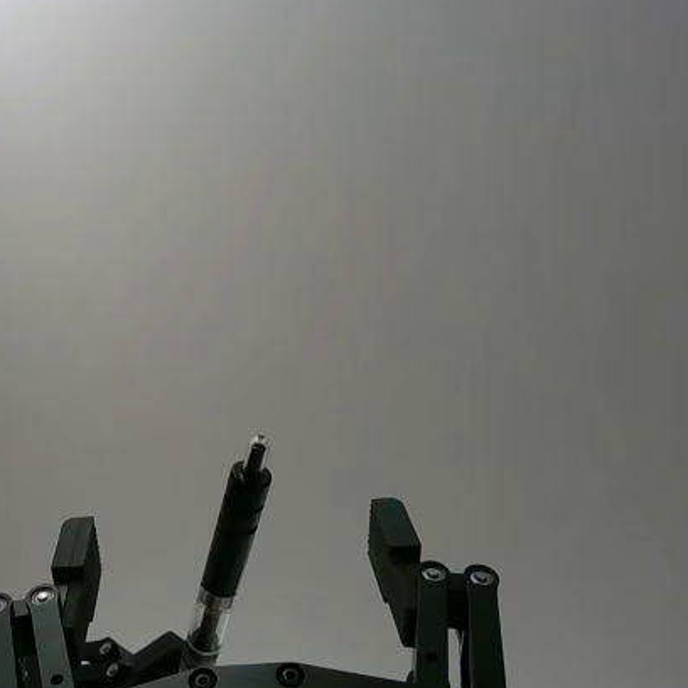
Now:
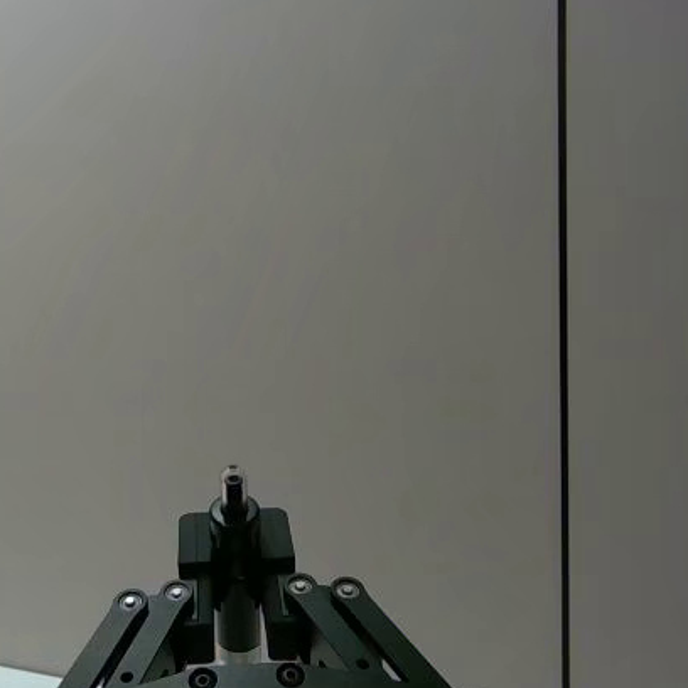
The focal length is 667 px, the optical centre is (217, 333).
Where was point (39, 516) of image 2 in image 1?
[289, 556]
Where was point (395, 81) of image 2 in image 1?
[560, 111]
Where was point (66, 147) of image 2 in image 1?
[256, 232]
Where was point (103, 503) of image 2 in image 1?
[346, 539]
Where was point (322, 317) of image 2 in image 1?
[529, 344]
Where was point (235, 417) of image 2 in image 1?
[458, 448]
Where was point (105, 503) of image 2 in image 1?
[347, 539]
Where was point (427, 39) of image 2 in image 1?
[585, 65]
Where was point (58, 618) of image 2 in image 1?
[321, 646]
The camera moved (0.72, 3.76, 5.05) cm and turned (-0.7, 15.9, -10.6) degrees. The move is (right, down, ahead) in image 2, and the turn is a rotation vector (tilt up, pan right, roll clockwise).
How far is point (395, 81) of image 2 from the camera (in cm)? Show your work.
Same point in image 1: (560, 111)
Lens distortion: small
With the camera's turn undone = (560, 111) rotated by (0.7, -15.9, 10.6) degrees = (383, 169)
Shift in y = 169 - 81 = 88 px
Pixels from centre = 169 - 333 = -164 px
Depth = (focal length * move down - pixels from centre * move ahead) / shift = (667 * 3.76 - (-164) * 5.05) / 88 = (2507.92 - (-828.2)) / 88 = 3336.12 / 88 = 37.9 cm
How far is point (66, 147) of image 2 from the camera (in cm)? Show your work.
Same point in image 1: (256, 232)
Lens distortion: small
With the camera's turn undone = (256, 232) rotated by (0.7, -15.9, 10.6) degrees = (89, 213)
Shift in y = 213 - 147 = 66 px
Pixels from centre = 213 - 333 = -120 px
Depth = (focal length * move down - pixels from centre * move ahead) / shift = (667 * 3.76 - (-120) * 5.05) / 66 = (2507.92 - (-606)) / 66 = 3113.92 / 66 = 47.2 cm
